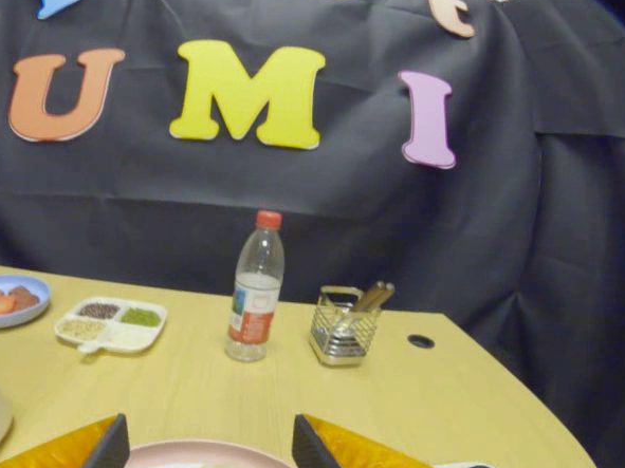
Distance from camera: which is greater, the point at [435, 115] or the point at [36, 142]?
=> point at [435, 115]
Please determine how far apart the point at [152, 152] and the point at [36, 142] are. Measure in cm. Leave out the unit.
=> 32.0
What's the spatial distance between the point at [342, 406] and the point at [121, 344]? Measure in cm. Leave out the unit.
=> 31.4
How far is the point at [152, 152] from me, looking through this camera? Measure in cm. Leave out the unit.
=> 72.4
Is the point at [332, 204] less than 35cm out from the lens?
=> No
what is distance of the point at [121, 344] to the camera
Measure in cm. Leave out the unit.
=> 38.7
